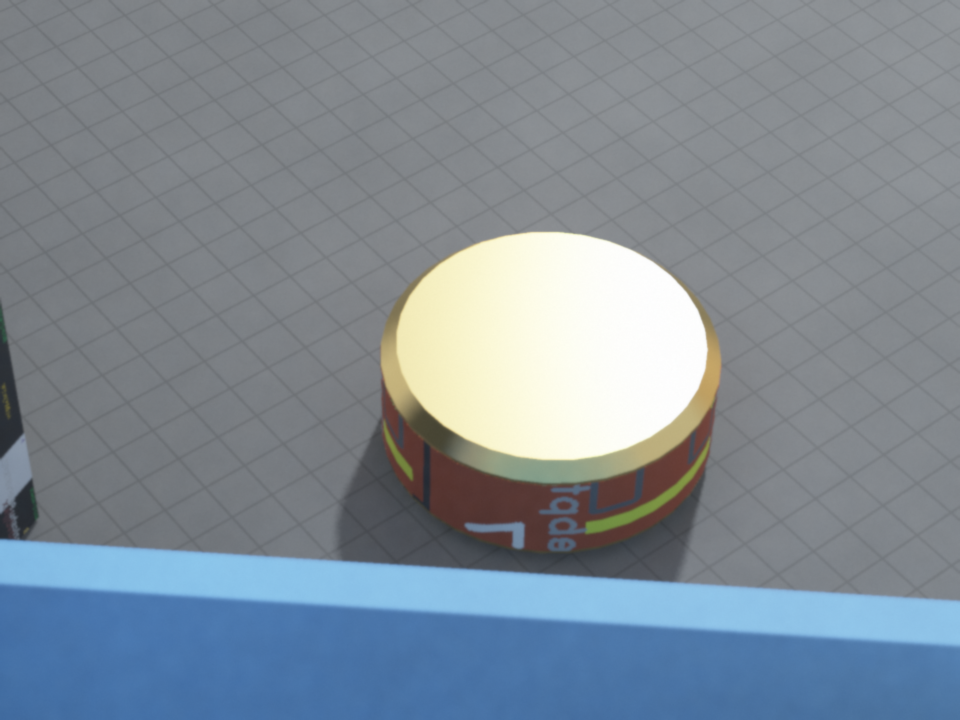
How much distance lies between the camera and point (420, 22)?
29.93 inches

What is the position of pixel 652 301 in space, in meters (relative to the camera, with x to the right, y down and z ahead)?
(0.044, -0.015, 0.634)

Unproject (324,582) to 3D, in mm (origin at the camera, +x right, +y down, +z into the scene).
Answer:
(-25, 36, 402)

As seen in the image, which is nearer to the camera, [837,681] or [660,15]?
[837,681]

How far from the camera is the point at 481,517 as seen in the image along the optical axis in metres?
0.613

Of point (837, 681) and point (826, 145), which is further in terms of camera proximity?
point (826, 145)

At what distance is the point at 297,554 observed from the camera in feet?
2.038

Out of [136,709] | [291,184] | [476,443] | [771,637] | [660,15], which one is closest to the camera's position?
[771,637]

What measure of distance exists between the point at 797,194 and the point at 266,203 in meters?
0.150

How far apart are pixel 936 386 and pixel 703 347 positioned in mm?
77

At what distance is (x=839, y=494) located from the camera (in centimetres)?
63.7

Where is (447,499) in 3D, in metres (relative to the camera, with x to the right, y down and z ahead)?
(-0.008, 0.034, 0.615)

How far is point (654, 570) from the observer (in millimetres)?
620

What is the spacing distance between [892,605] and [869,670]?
0.037 feet

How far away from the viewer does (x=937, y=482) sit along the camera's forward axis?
64.1cm

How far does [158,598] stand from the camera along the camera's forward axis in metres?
0.401

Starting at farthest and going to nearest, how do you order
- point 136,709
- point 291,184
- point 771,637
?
point 291,184 > point 136,709 > point 771,637

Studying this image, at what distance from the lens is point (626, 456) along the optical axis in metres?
0.601

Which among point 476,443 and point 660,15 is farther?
point 660,15

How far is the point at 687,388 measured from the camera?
2.013 feet

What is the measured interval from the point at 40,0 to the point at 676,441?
0.894 ft

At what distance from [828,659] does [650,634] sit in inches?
1.14

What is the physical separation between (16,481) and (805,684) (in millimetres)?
262
